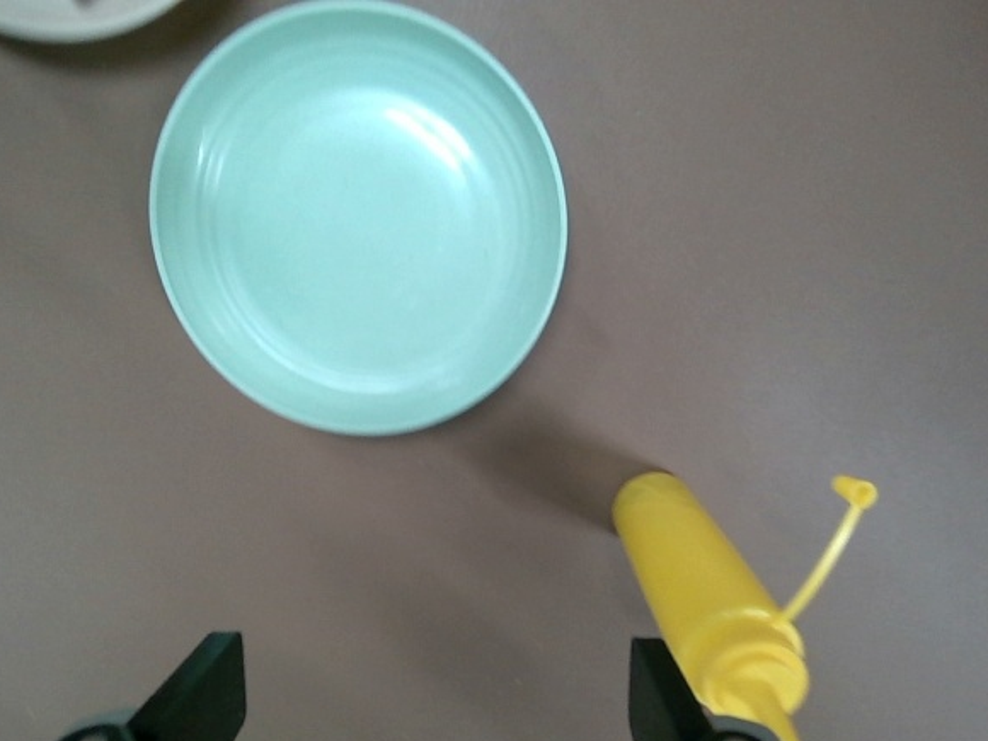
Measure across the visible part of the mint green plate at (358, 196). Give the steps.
Real size ≈ 19.7 cm
Opposite edges: (150, 217), (566, 217)
Size in pixels = 566 − 150 = 416 px
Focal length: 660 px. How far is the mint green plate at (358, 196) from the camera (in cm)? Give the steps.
Depth = focal length × real size / size in pixels = 660 × 19.7 / 416 = 31.3 cm
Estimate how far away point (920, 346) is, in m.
0.358
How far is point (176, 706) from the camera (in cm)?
11.8
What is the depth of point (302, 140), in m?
0.323
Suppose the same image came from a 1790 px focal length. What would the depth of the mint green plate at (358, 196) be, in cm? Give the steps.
Depth = focal length × real size / size in pixels = 1790 × 19.7 / 416 = 84.8 cm
